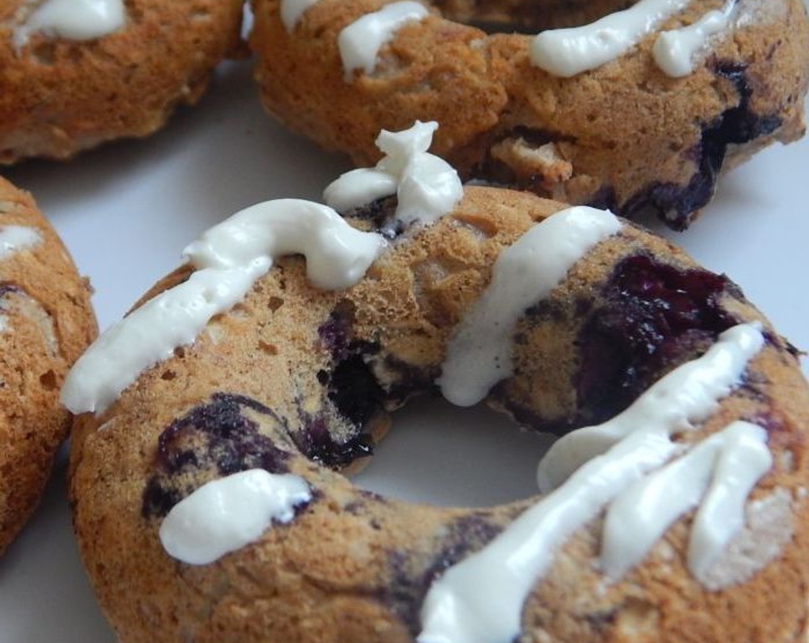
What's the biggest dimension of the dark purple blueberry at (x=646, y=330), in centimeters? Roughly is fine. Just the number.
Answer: 2
